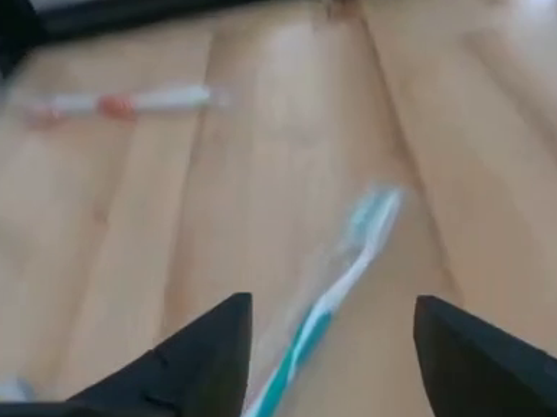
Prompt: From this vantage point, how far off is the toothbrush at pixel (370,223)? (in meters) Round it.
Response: Maybe 0.23 m.

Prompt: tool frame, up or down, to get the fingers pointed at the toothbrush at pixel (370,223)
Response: Shift down.

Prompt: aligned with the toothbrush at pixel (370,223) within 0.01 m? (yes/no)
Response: No

